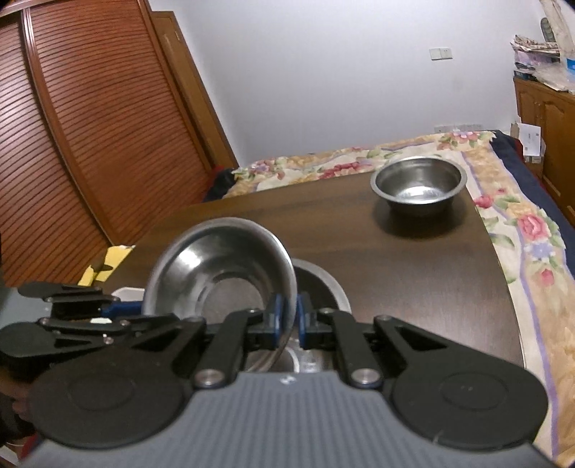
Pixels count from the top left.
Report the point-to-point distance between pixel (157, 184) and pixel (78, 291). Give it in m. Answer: 1.02 meters
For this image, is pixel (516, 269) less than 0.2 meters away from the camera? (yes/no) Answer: No
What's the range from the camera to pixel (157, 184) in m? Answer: 1.07 meters
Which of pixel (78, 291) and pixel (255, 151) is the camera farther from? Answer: Pixel (255, 151)
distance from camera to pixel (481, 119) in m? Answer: 1.45 meters
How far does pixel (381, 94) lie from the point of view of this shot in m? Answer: 1.67 meters
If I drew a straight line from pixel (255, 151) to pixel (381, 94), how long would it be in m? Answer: 1.21 meters
